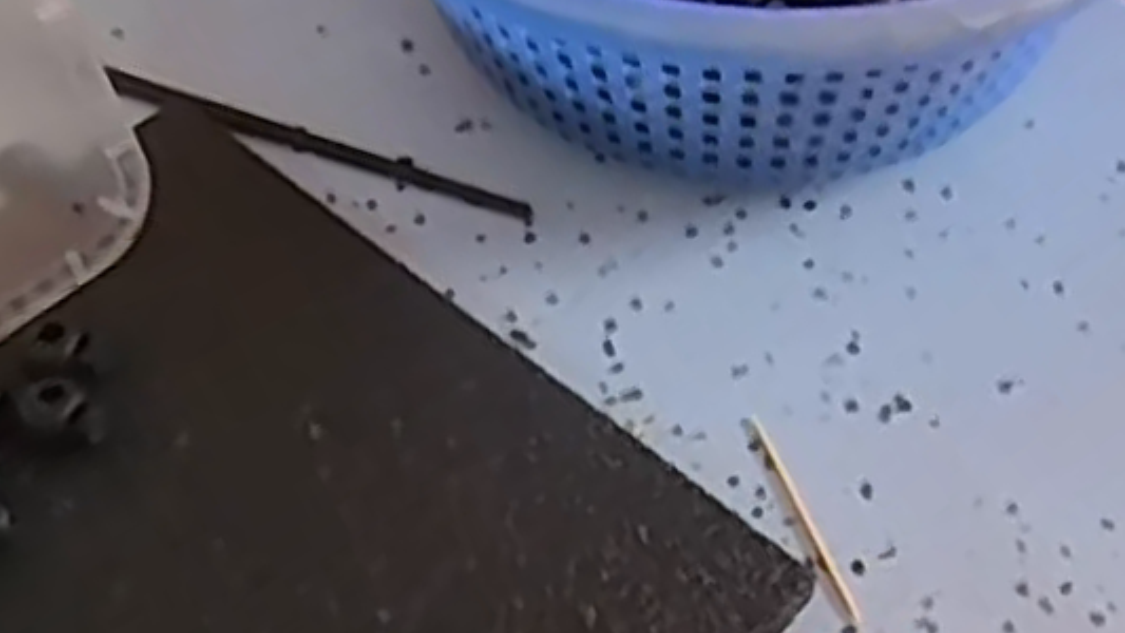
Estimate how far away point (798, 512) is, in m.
0.351
